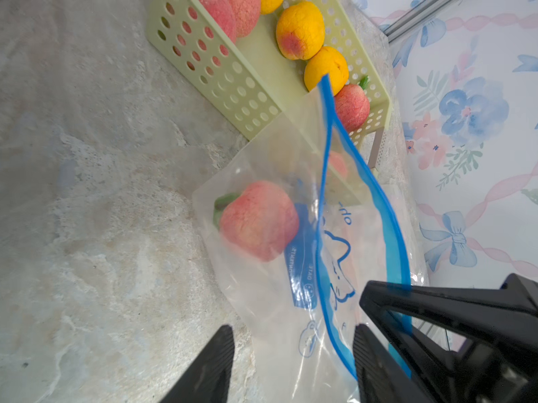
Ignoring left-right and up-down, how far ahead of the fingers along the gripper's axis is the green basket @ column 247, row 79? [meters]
It's 0.157 meters.
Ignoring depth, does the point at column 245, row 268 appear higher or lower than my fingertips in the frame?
The point at column 245, row 268 is higher in the frame.
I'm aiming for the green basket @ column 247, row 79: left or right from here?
Left, judging by the image.
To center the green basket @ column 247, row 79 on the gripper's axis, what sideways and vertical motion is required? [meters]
It's 0.041 meters left and 0.091 meters up in the gripper's frame.
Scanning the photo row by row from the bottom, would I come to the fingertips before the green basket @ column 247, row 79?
Yes.
